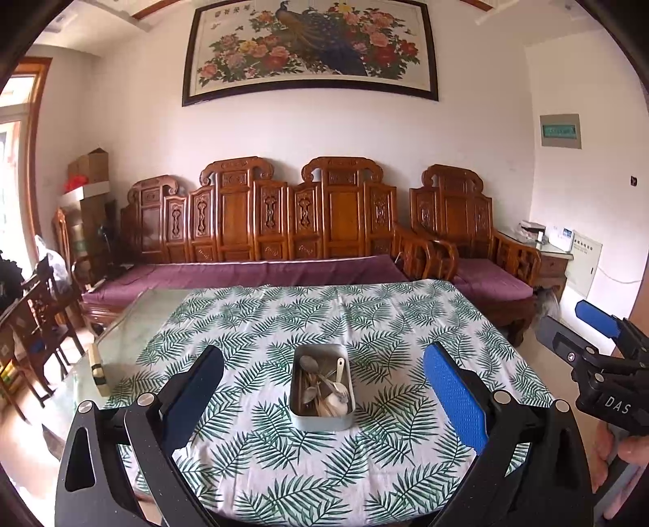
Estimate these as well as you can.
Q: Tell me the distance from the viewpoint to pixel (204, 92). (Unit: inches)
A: approx. 48.9 inches
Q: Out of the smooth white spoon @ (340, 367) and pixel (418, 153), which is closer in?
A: the smooth white spoon @ (340, 367)
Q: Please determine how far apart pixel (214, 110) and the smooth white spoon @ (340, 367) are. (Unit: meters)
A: approx. 1.752 meters
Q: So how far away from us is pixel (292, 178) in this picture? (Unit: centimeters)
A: approx. 154.3 centimeters
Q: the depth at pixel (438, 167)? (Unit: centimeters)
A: approx. 148.6 centimeters
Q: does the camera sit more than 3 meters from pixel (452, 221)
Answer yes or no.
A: no
